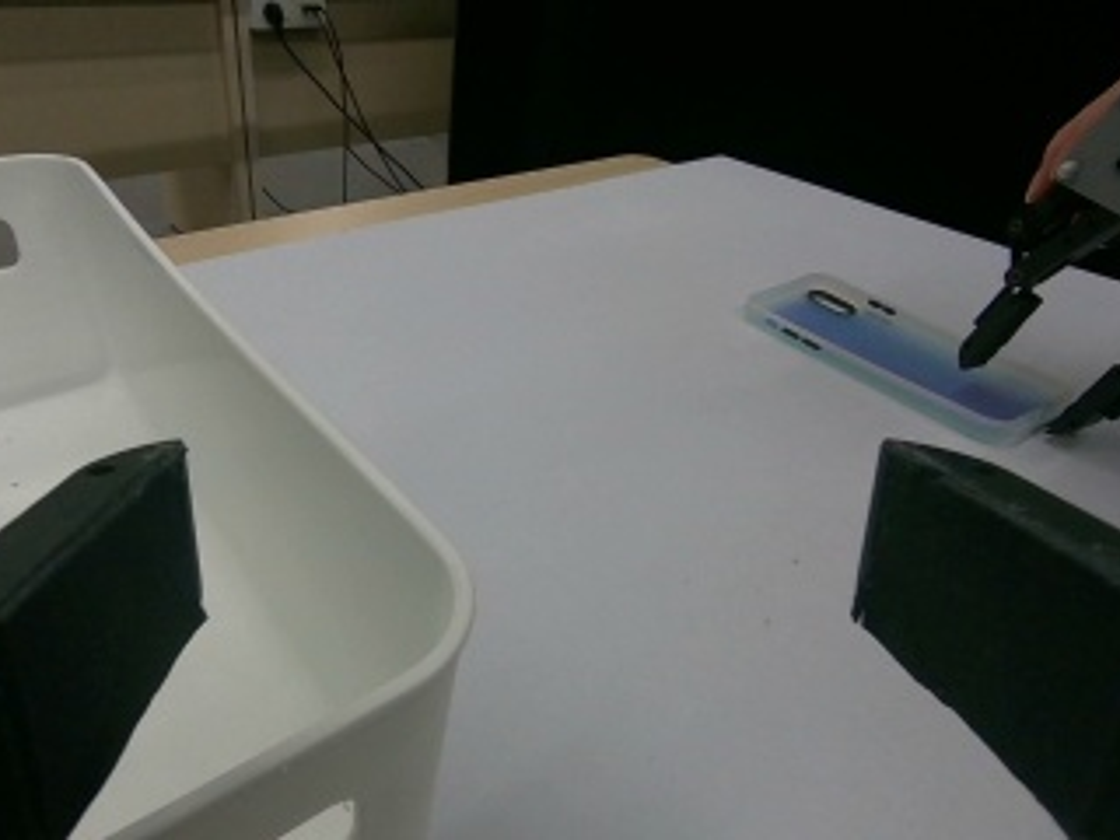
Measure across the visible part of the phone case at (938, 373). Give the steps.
Actual size ~ 15.6 cm
Opposite edges: (764, 291), (1042, 423)
Size in pixels = sqrt((1042 - 764)**2 + (423 - 291)**2) = 308 px
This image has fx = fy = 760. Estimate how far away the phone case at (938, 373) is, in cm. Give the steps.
Distance from the camera = focal length * actual size / size in pixels = 760 * 15.6 / 308 = 38.5 cm
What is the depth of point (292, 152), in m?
1.757
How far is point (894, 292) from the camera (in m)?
0.468
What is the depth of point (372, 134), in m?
1.835
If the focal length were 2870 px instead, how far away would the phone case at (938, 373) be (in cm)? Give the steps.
Distance from the camera = focal length * actual size / size in pixels = 2870 * 15.6 / 308 = 145.4 cm
